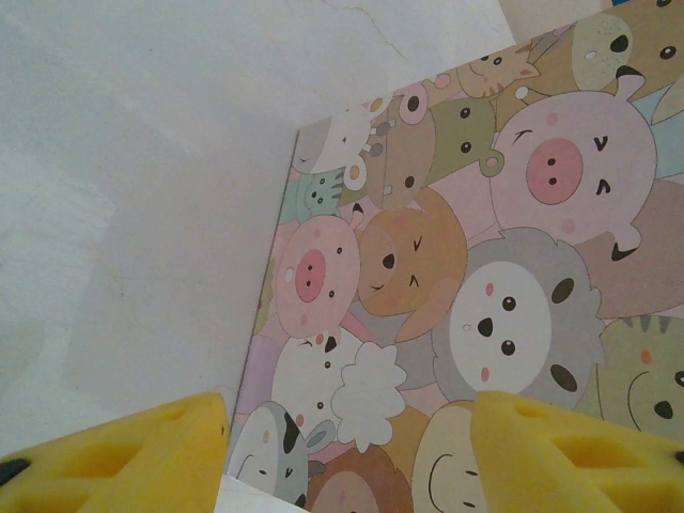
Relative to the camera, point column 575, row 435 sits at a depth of 70mm.
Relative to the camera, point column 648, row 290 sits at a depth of 134mm.
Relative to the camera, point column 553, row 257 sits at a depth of 156mm.
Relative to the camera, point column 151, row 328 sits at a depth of 191mm.
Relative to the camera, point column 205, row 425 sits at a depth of 81mm.
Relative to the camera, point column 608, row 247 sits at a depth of 144mm.
